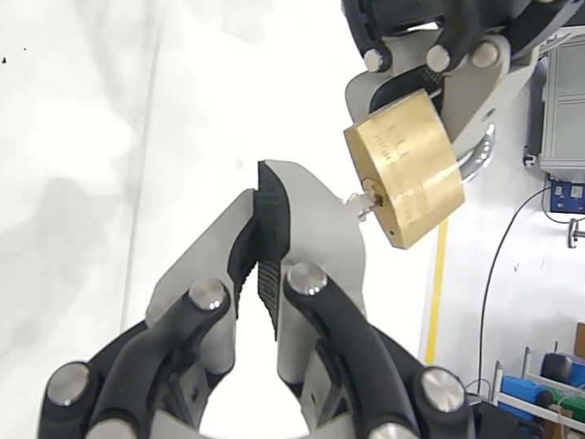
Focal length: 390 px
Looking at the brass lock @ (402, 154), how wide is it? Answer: 3 cm
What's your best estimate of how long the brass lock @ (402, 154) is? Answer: 5 cm
